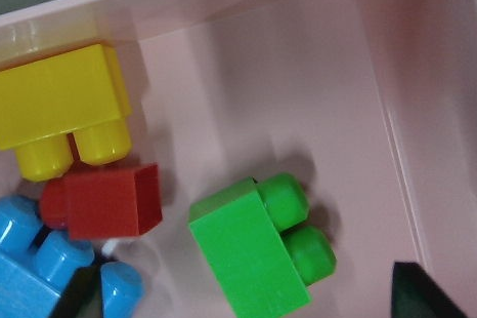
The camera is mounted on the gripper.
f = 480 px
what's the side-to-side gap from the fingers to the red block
69 mm to the left, more or less.
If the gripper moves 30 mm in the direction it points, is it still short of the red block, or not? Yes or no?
Yes.
